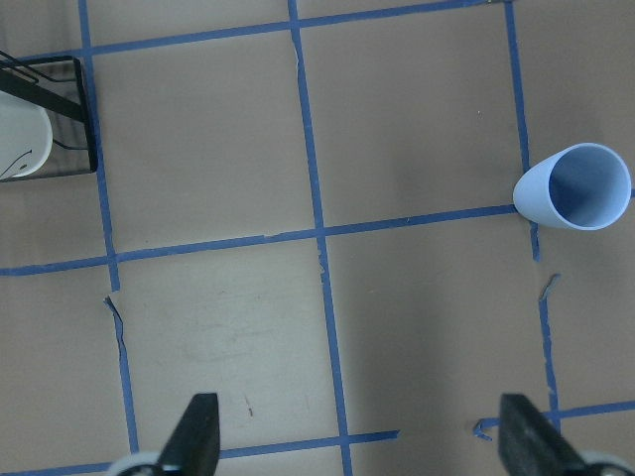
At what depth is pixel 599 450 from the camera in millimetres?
523

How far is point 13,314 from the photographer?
0.53m

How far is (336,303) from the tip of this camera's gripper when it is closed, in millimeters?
367

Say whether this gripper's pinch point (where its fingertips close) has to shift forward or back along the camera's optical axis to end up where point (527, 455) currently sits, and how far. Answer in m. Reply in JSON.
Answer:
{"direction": "back", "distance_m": 0.035}

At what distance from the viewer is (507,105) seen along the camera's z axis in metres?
0.52

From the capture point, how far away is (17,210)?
53.0 cm

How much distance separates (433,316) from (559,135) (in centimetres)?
25.1

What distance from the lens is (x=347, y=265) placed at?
1.726ft

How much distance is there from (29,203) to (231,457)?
37.5cm

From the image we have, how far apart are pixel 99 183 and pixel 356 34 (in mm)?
340

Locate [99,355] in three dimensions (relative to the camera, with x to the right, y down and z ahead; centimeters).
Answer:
(-25.4, 13.4, 53.0)

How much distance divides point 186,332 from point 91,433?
6.34 inches

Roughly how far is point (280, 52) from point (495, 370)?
1.437 feet

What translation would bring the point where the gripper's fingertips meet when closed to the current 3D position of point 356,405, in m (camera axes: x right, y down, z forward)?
(0.029, 0.132, 0.367)

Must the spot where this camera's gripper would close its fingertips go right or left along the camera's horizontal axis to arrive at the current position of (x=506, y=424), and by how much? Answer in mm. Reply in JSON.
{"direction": "right", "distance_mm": 44}

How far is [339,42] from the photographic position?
1.717 ft

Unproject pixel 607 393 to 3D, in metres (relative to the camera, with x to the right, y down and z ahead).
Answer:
(0.327, 0.175, 0.522)

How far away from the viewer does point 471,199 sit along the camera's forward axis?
523 mm

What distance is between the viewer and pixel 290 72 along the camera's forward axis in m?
0.53

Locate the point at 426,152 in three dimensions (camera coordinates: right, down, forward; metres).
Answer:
(0.120, -0.100, 0.523)

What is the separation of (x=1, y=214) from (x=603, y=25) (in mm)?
722

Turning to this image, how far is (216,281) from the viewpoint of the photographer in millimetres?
529
